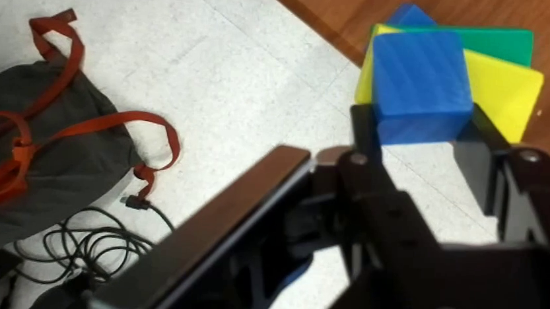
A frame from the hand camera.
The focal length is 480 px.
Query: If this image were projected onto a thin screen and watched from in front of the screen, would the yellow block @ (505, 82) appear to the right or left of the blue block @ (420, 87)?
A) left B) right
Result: B)
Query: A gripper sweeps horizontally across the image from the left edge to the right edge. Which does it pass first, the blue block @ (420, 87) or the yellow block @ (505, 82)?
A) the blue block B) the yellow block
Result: A)
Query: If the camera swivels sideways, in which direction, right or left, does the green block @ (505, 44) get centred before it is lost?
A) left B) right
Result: B)
